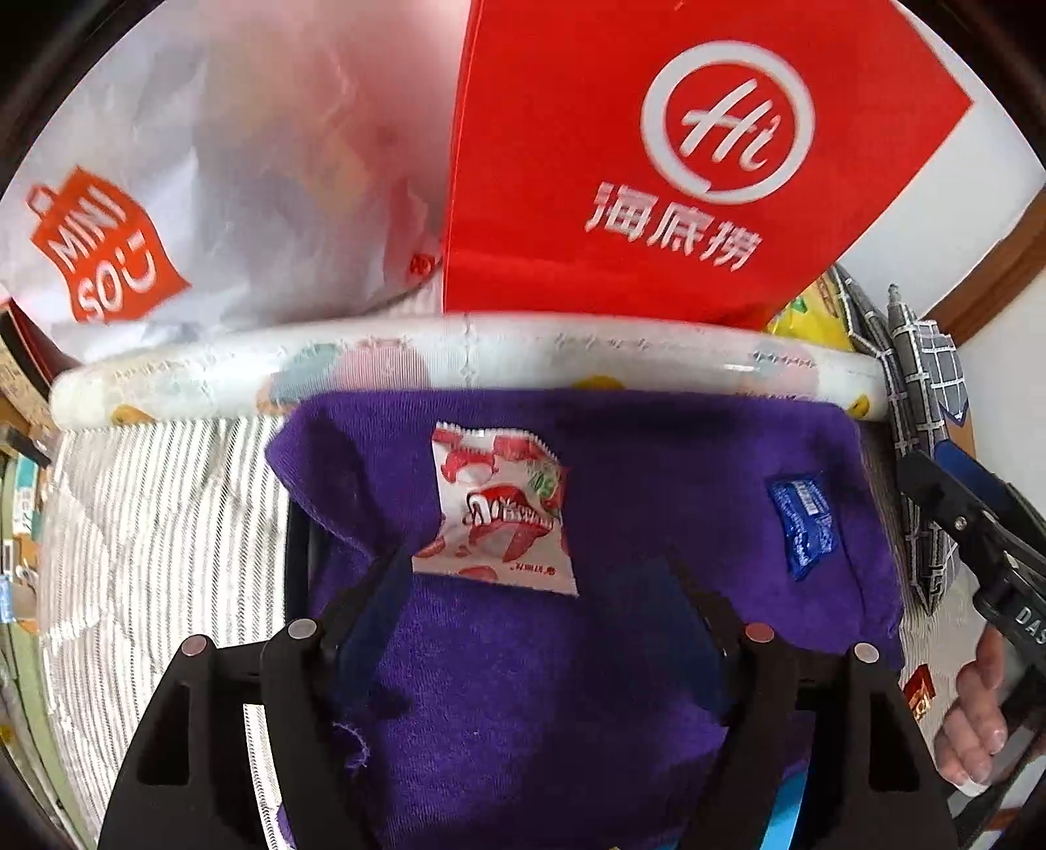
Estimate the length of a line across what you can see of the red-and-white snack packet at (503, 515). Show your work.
Real size ≈ 6.9 cm
Edges: (493, 584), (517, 429)
Size in pixels = √((517 − 493)² + (584 − 429)²) = 157 px
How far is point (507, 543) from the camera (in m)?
0.157
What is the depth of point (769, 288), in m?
0.203
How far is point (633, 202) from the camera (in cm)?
15.9
